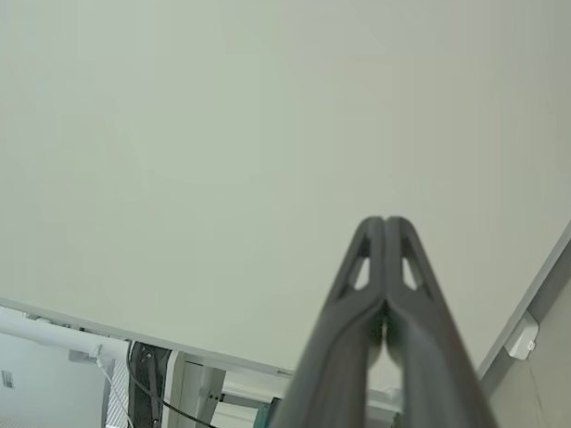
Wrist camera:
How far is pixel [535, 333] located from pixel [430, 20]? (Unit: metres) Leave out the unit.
0.688
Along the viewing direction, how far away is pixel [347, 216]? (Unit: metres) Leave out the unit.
0.830
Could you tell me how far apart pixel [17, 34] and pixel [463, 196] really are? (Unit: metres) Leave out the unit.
0.756
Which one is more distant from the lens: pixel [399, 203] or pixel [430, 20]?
pixel [399, 203]
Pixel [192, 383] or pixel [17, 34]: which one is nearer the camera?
pixel [17, 34]
